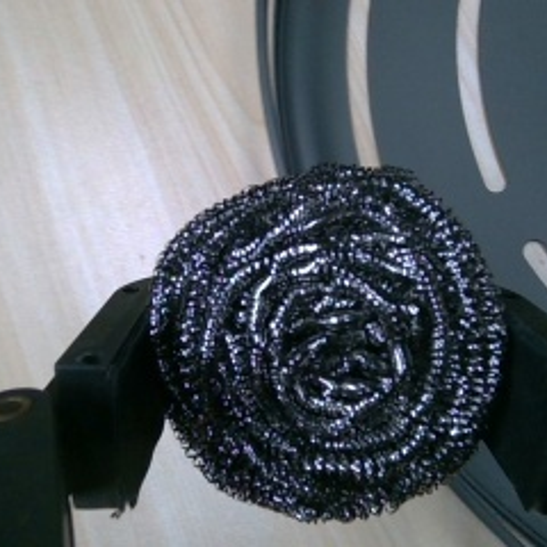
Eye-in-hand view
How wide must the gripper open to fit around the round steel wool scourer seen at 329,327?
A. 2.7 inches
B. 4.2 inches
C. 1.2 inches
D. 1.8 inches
D.
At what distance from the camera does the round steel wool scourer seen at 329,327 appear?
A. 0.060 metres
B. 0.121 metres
A.
